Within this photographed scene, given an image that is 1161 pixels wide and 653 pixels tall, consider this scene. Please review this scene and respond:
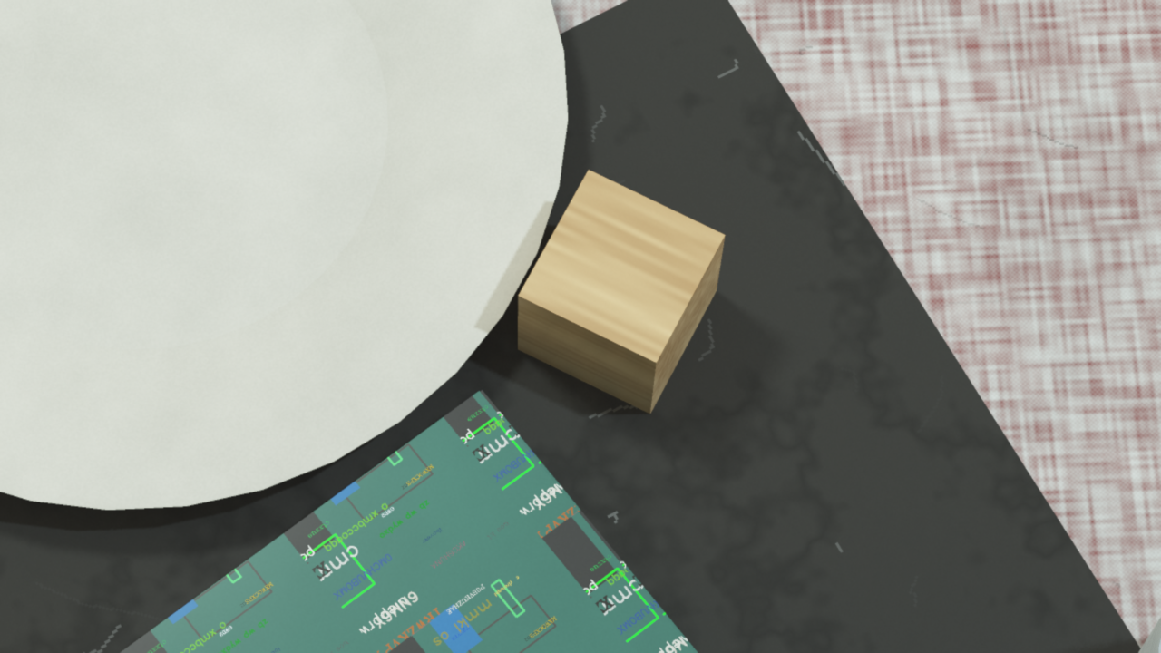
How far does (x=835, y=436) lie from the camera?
39.67 inches

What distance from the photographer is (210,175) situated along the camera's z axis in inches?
40.45

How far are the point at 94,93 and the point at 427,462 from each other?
0.507 ft

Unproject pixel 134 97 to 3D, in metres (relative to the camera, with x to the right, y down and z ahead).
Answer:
(-0.129, -0.066, 1.036)

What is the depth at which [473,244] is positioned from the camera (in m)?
1.01

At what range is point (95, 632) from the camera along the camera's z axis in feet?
3.23

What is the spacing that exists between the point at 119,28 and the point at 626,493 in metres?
0.20

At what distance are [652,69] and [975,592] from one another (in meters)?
0.18

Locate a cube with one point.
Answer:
[619, 291]

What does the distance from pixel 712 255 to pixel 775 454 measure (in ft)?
0.21

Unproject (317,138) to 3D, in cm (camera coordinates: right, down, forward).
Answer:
(-7.6, -5.4, 103.2)

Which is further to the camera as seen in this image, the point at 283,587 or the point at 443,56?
the point at 443,56

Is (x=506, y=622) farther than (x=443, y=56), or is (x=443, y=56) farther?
(x=443, y=56)

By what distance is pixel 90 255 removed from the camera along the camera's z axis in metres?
1.02

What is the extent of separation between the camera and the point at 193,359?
3.299ft

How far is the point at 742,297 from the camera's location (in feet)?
3.35

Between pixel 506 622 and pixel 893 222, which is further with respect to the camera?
pixel 893 222

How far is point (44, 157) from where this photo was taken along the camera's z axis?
1028mm
